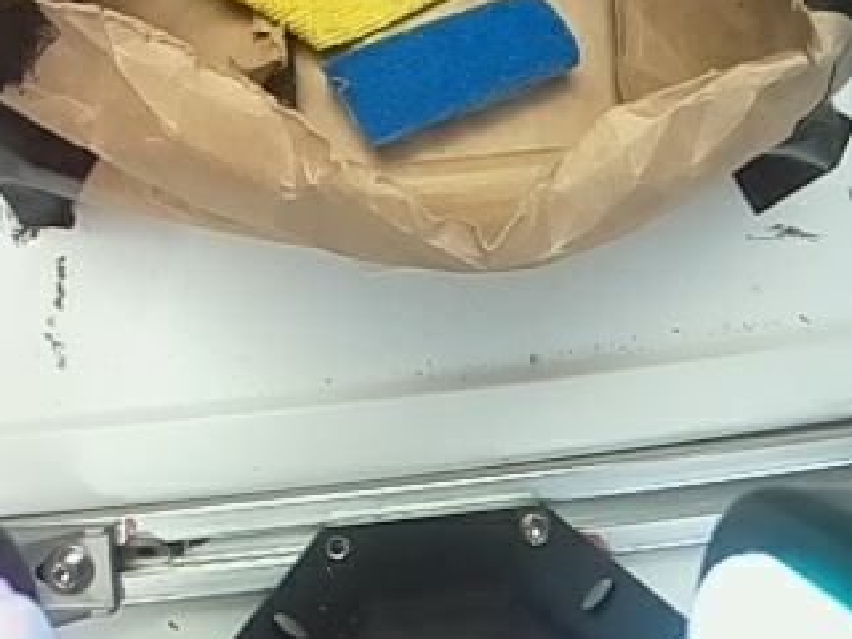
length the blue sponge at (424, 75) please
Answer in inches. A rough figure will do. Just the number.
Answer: 3
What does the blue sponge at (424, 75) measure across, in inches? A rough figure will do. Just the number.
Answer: 1
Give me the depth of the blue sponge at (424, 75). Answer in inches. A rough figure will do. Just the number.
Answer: 10
